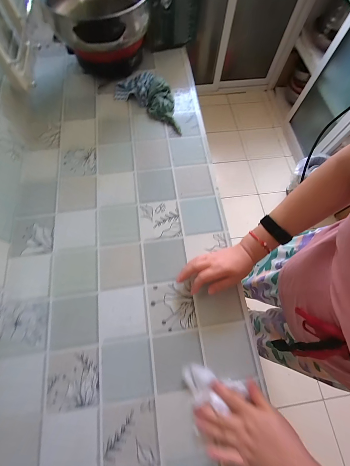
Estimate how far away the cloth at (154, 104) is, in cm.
60.0
